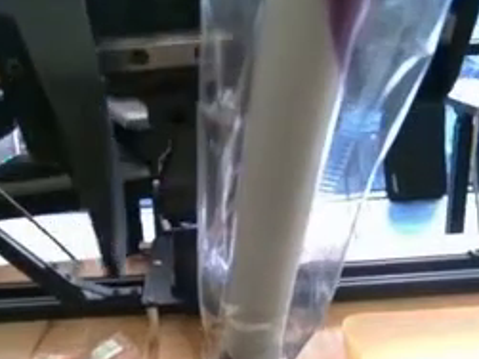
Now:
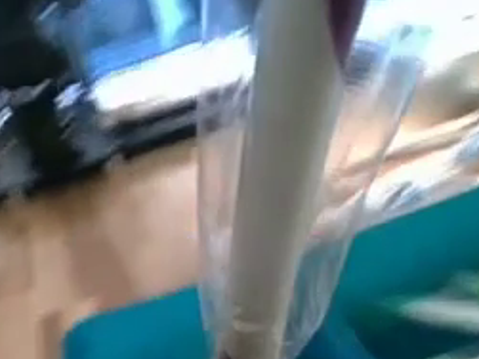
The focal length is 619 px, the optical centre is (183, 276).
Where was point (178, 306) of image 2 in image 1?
out of view
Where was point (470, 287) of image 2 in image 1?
out of view
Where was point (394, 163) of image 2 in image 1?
out of view
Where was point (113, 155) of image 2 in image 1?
hidden
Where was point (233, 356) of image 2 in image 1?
on the gripper
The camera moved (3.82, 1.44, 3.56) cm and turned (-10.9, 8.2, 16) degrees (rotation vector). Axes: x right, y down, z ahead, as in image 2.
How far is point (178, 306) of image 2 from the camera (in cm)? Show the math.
In image 1: out of view, so can't triangulate
Depth by eye ≈ 33.8 cm
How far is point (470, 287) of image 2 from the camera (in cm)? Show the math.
In image 1: out of view, so can't triangulate
Depth by eye ≈ 34.1 cm
